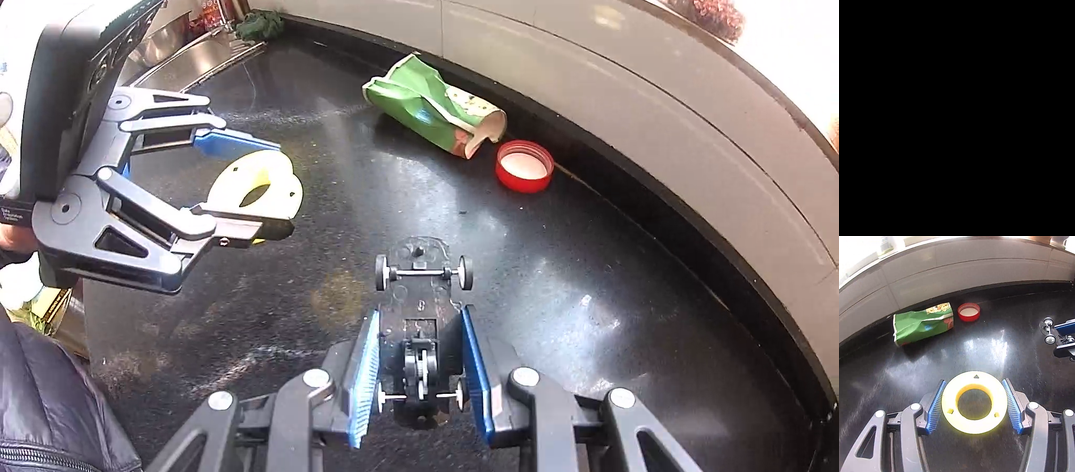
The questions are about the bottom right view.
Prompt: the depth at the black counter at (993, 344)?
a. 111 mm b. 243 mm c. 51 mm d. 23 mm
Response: b. 243 mm

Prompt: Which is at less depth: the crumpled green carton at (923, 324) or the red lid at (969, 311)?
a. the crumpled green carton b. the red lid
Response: a. the crumpled green carton

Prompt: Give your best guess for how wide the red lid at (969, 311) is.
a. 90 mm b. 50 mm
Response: b. 50 mm

